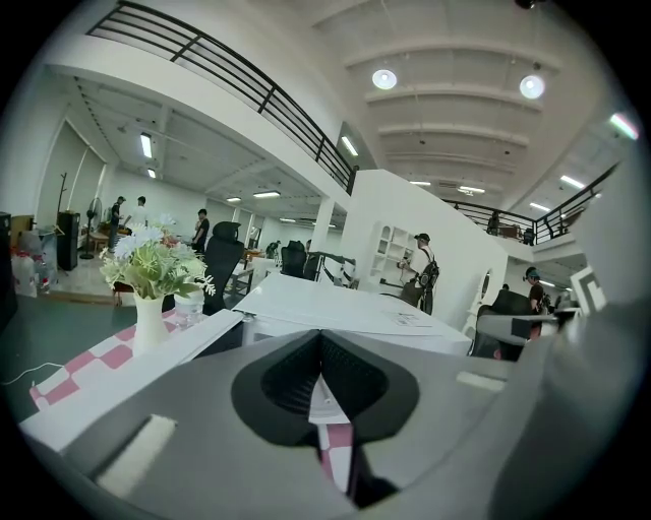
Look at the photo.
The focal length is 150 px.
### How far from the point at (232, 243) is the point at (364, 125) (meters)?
5.096 meters.

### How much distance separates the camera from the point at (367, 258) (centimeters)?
304.5 centimeters.

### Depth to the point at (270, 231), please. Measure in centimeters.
494.6 centimeters.

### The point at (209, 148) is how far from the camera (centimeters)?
205.8 centimeters.

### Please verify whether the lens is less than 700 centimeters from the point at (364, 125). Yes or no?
Yes.

